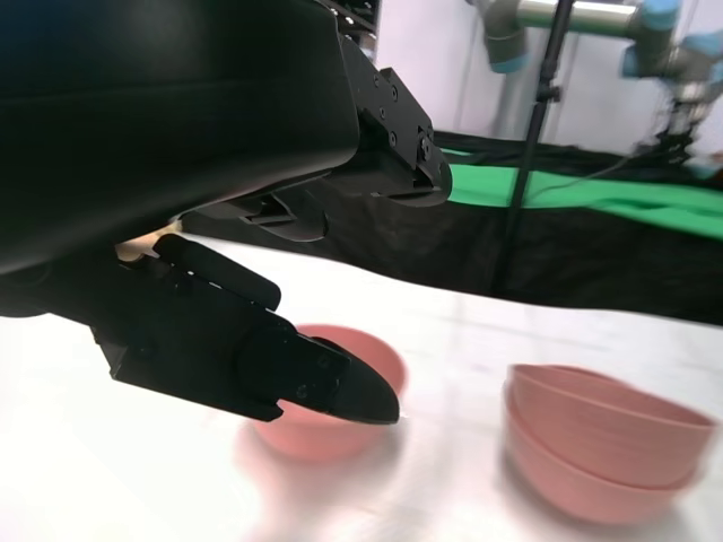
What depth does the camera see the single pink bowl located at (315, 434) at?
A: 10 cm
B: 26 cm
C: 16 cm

B

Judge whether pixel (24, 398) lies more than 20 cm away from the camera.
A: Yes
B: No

A

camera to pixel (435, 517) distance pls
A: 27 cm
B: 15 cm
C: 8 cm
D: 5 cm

A

